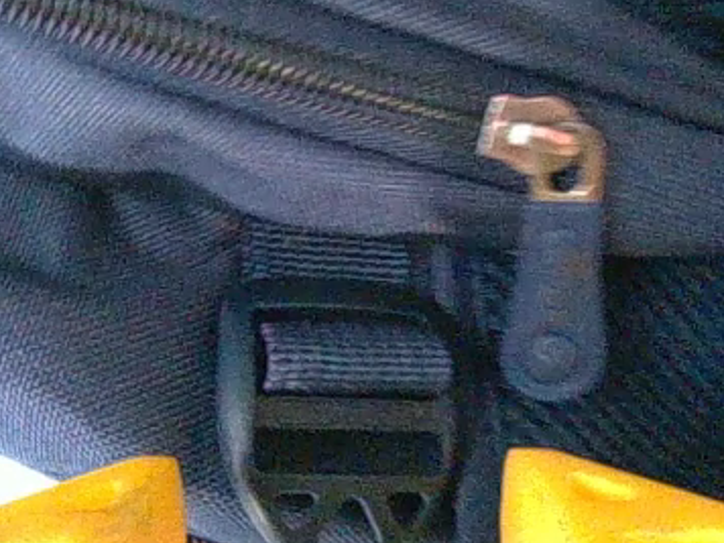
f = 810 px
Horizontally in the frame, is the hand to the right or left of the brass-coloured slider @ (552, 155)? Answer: Left
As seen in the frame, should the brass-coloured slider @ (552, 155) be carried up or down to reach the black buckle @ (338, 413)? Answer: Down
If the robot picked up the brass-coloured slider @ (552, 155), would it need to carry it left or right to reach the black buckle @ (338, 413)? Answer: Left
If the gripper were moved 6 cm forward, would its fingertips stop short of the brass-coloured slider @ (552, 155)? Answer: No
